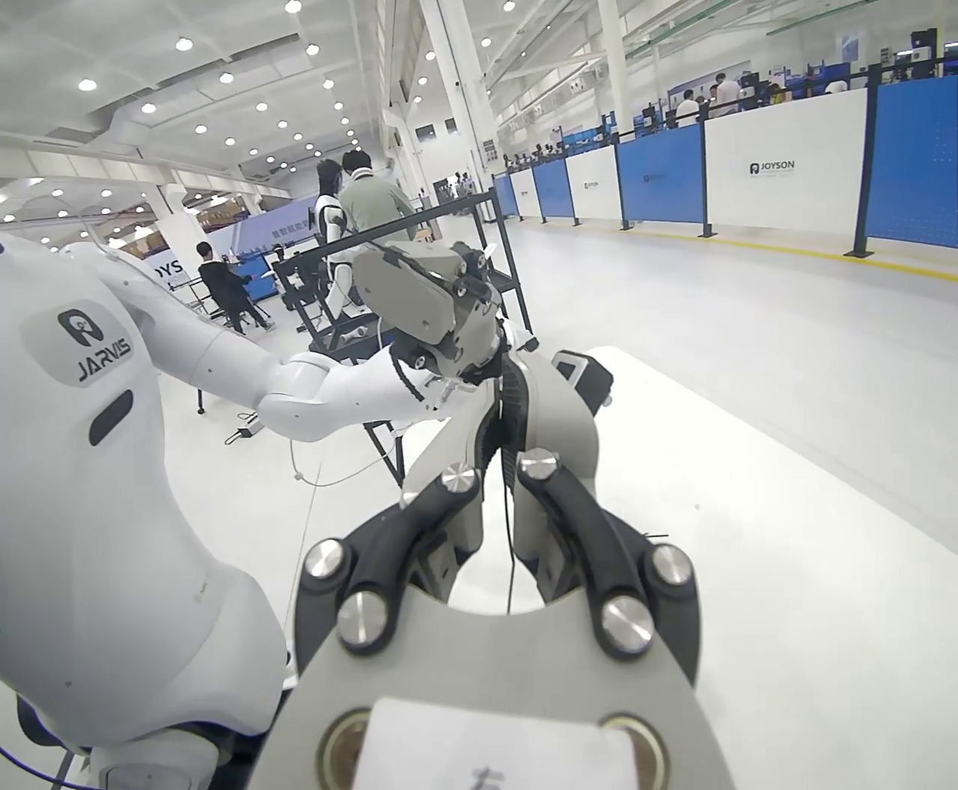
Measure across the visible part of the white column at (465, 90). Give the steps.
Physical size ≈ 46.5 cm
Edge pixels: (447, 96), (484, 85)
Apparent size = sqrt((484 - 447)^2 + (96 - 85)^2) = 39 px
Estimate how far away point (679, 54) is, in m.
4.62
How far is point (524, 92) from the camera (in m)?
5.80
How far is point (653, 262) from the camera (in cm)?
357.6
